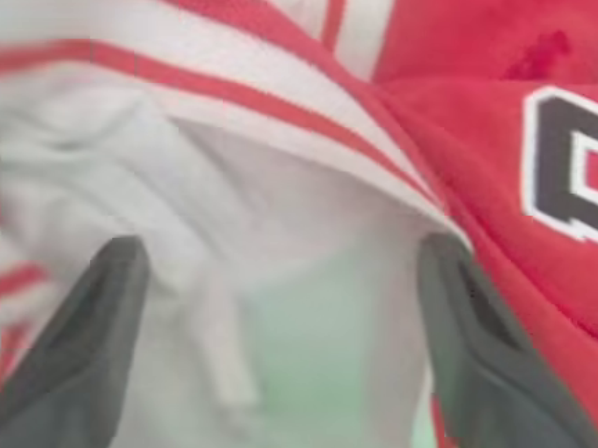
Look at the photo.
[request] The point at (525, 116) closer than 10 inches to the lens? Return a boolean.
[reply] True
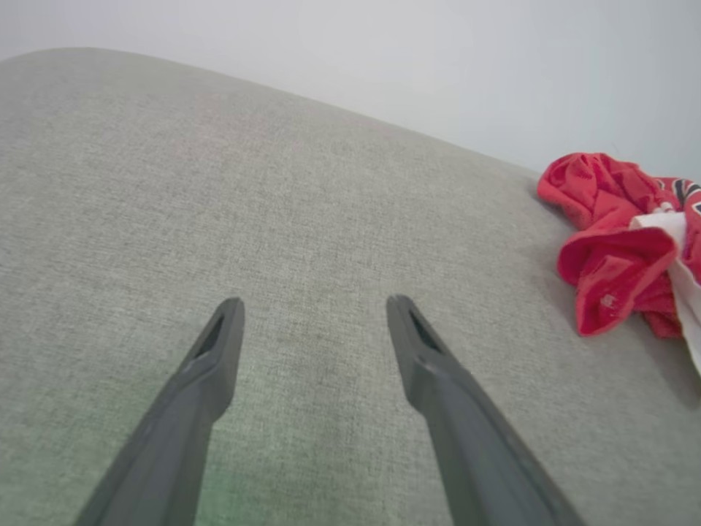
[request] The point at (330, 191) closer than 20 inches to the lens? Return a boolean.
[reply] True
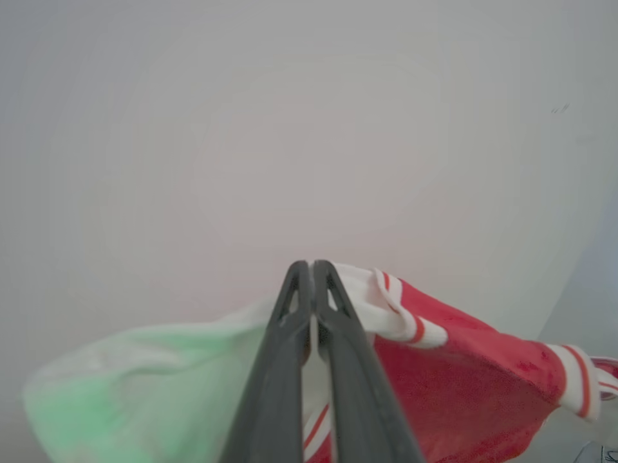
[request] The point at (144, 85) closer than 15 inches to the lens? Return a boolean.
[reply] True
